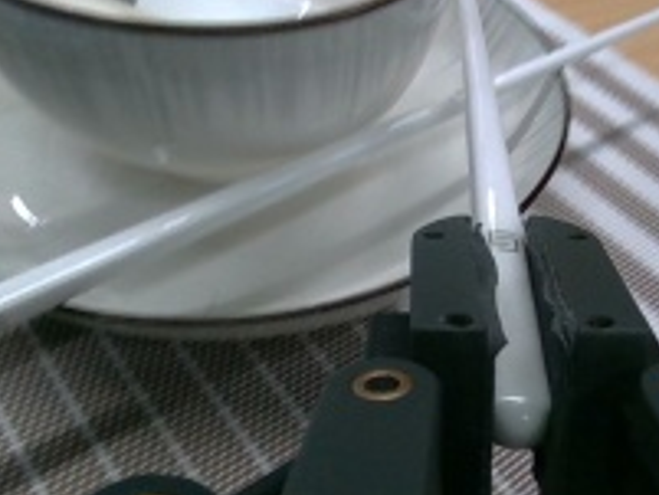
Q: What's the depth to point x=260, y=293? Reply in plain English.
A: Point x=260, y=293 sits 7.1 in from the camera.
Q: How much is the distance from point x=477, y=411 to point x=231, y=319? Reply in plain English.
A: The distance from point x=477, y=411 to point x=231, y=319 is 2.7 in.
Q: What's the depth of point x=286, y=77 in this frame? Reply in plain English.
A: The camera sees point x=286, y=77 at a depth of 5.6 in.
